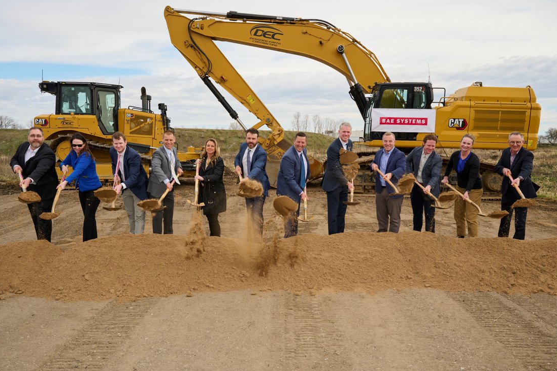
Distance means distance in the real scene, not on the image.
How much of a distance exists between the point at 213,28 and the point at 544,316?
10.3 metres

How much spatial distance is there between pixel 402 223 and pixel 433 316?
531 centimetres

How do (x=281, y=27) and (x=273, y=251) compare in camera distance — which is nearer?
(x=273, y=251)

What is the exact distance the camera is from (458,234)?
6753 mm

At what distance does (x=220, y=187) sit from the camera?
6.28m

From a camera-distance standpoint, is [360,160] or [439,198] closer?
[439,198]

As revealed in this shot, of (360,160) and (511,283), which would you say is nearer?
(511,283)

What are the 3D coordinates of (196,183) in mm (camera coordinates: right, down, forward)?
(-1071, -19, 5711)

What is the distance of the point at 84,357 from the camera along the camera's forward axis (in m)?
3.35

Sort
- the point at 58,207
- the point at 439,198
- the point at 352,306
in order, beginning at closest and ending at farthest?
the point at 352,306, the point at 439,198, the point at 58,207

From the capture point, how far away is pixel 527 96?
11319 mm

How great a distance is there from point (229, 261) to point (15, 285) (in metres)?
2.37

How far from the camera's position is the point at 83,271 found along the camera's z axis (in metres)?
5.04

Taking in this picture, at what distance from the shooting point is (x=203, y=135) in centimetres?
4168

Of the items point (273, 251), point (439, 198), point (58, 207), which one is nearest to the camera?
point (273, 251)

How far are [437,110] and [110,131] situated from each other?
30.1 ft

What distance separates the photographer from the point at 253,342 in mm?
3601

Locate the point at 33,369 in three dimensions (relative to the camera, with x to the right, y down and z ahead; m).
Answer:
(-1.78, 1.34, 3.16)

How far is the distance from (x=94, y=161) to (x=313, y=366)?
4318 mm

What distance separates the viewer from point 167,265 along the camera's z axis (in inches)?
206

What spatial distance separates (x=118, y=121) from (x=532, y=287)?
11545 mm

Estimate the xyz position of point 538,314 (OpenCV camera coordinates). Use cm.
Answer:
(250, 124, 423)

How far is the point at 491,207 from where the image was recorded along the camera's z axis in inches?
442
